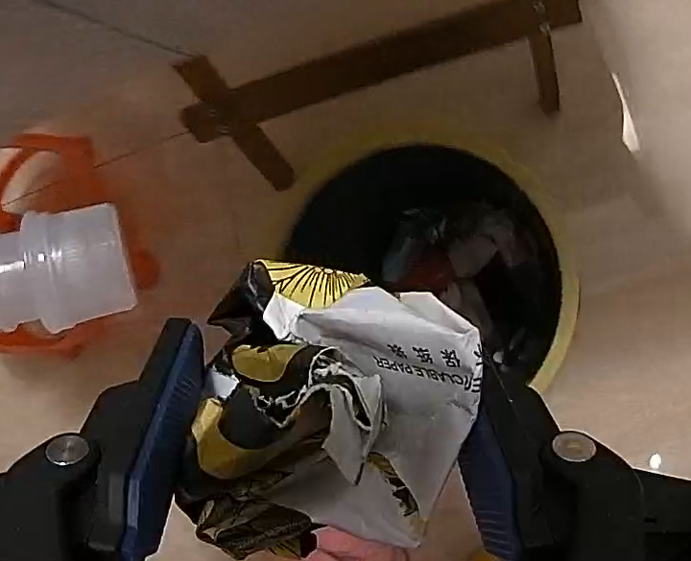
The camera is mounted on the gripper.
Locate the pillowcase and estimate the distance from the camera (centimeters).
can't see any pillowcase

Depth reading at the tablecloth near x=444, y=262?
not in frame

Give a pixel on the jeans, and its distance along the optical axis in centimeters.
not visible

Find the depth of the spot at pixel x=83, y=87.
19.5 cm

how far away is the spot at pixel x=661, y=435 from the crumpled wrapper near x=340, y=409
64.5 cm

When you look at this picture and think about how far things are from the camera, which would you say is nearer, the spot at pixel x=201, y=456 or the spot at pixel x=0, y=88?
the spot at pixel x=201, y=456

